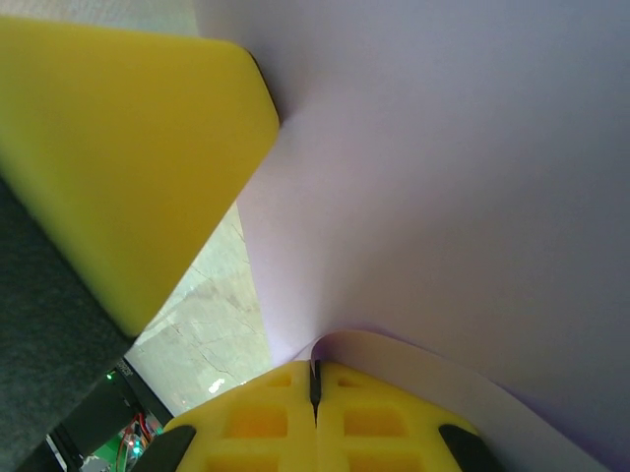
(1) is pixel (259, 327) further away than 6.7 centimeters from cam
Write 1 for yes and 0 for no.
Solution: 1
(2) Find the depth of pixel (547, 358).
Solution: 4.9 centimeters from the camera.
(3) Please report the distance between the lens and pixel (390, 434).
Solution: Close to 6.9 centimeters.
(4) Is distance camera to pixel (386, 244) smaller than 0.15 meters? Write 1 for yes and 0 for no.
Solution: 1
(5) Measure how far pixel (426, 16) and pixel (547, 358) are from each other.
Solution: Straight line: 4.4 centimeters.
